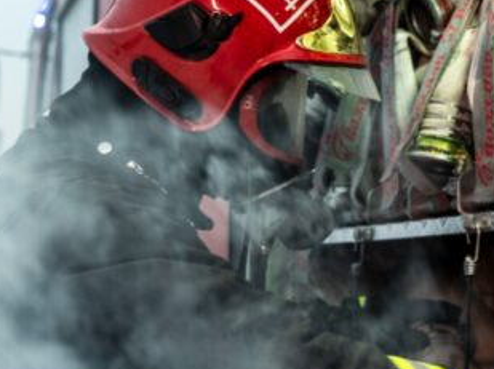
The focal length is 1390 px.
Input: What depth would a depth sensor at the camera report for the red fire helmet at 224,16 in meters? Round it. Tell me briefly.
Output: The camera sees the red fire helmet at 224,16 at a depth of 1.7 meters.
